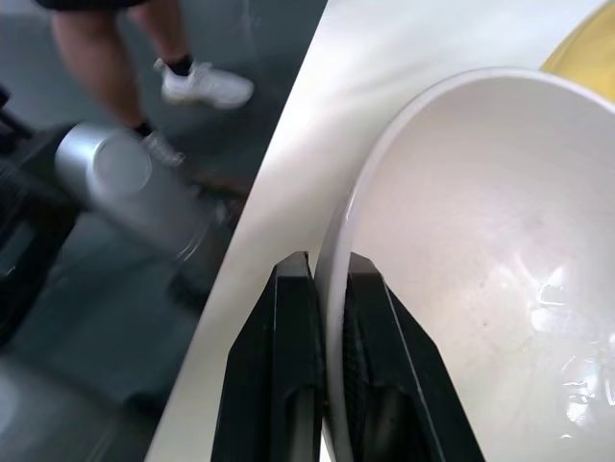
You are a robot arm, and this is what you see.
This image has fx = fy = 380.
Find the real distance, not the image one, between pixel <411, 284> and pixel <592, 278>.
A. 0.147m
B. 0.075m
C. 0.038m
B
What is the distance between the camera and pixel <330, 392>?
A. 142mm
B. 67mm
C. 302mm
B
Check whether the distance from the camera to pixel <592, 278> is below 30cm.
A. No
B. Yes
B
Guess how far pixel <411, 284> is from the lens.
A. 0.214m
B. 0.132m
B
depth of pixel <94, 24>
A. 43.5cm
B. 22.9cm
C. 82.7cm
C
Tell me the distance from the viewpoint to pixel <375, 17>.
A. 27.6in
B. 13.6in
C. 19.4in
B
